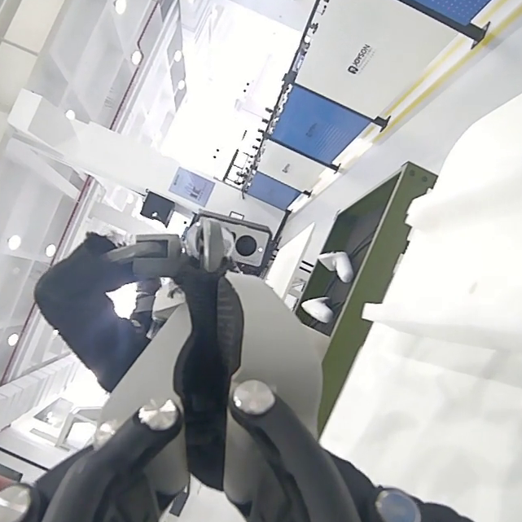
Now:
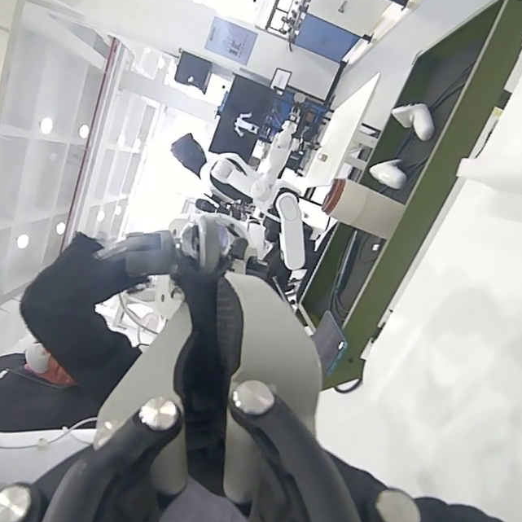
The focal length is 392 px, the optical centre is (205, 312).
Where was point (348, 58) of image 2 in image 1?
[292, 207]
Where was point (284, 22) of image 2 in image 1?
[239, 176]
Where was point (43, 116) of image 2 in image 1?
[12, 233]
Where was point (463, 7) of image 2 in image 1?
[383, 174]
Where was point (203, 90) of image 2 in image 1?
[165, 224]
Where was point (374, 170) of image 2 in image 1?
[305, 305]
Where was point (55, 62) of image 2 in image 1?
[31, 189]
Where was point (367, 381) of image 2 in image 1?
hidden
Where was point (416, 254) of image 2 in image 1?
[343, 385]
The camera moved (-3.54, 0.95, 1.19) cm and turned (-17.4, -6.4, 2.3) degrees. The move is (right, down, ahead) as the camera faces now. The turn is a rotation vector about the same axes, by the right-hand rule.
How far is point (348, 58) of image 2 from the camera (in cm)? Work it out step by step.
Match in image 1: (292, 207)
Lens distortion: too large to triangulate
Estimated depth ≈ 504.7 cm
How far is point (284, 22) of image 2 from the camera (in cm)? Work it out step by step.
Match in image 1: (239, 176)
Lens distortion: too large to triangulate
Estimated depth ≈ 505.8 cm
